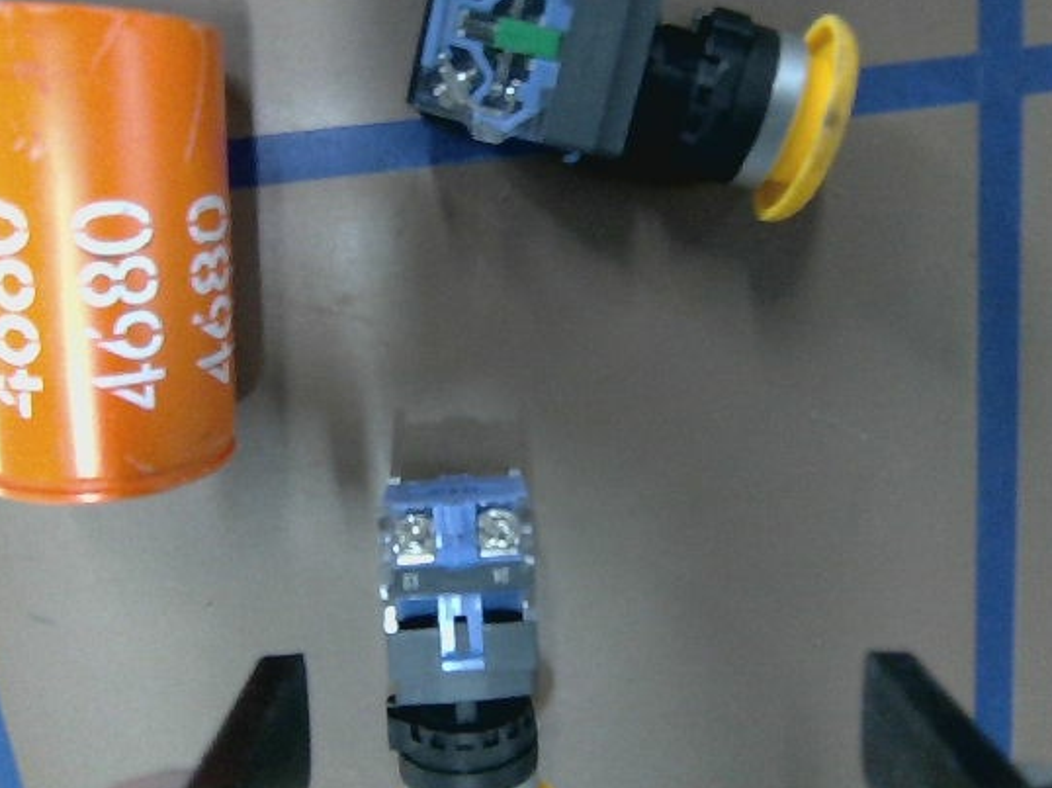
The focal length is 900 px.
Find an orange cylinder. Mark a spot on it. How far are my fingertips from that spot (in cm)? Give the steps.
Where the fingertips would meet: at (589, 662), depth ~ 16.0 cm
Orange cylinder: at (81, 137), depth ~ 13.9 cm
Ahead = object depth - fingertip depth = 13.9 - 16.0 = -2.1 cm
Right of the fingertips ~ -8.0 cm
Down from the fingertips ~ -8.9 cm
Straight-line distance = sqrt(ahead**2 + right**2 + down**2) = sqrt((-2.1)**2 + (-8.0)**2 + (-8.9)**2) = 12.1 cm
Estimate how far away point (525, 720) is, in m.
0.184
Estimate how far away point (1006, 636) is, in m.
0.222
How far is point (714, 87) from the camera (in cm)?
16.0
